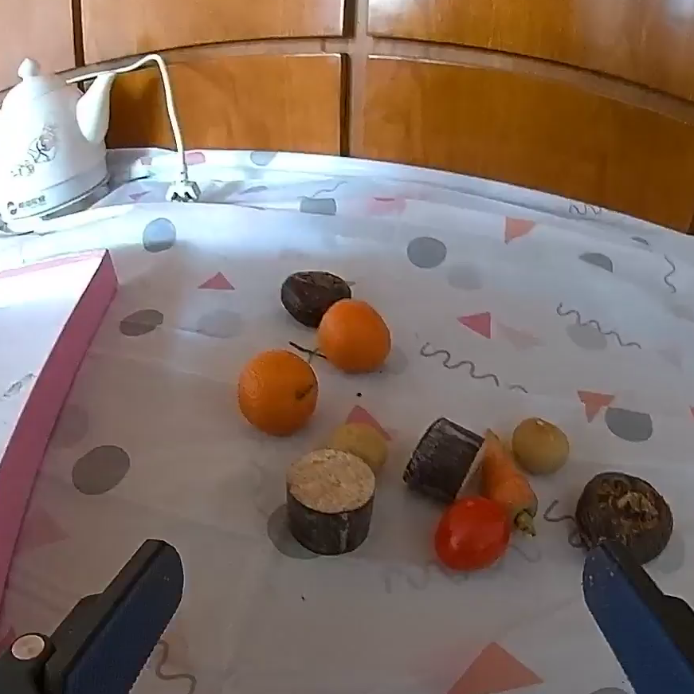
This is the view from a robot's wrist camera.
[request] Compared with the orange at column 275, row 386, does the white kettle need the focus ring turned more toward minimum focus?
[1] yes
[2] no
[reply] 2
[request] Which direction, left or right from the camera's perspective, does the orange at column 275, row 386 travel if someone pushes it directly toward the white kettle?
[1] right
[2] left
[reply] 2
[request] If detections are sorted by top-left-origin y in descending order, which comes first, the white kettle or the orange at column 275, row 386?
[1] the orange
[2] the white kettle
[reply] 1
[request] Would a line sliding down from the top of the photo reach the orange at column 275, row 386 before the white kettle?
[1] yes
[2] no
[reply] 2
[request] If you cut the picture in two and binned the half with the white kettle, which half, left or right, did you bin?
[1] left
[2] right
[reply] 1
